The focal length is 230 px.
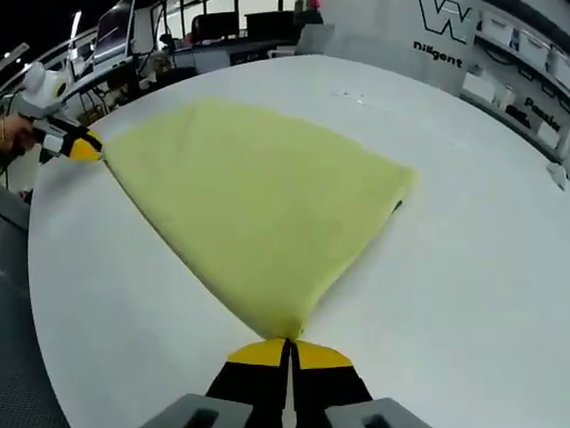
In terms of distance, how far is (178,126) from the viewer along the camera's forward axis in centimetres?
31.3

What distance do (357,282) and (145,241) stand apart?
163mm

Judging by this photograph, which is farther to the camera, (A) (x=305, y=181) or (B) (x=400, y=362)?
(A) (x=305, y=181)

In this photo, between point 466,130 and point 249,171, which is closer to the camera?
point 249,171

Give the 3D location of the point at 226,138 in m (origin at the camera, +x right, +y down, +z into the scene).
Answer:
(-0.072, -0.095, 0.274)

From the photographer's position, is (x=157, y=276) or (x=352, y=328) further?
(x=157, y=276)

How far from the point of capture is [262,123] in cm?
29.7

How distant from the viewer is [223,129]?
0.293 metres

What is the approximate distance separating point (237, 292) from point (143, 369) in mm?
79

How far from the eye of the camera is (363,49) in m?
0.880

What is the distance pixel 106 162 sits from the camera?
0.860ft

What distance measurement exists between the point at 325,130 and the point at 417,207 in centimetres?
15.1

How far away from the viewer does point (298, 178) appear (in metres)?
0.212

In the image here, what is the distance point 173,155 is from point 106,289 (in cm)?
17.4

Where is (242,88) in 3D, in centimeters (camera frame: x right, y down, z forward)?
(-9.0, -27.4, 45.1)

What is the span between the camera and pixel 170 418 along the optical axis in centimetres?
4.0

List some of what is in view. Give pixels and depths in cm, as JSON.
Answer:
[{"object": "garment", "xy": [250, 211], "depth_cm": 18.3}]

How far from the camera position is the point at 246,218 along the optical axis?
0.178m
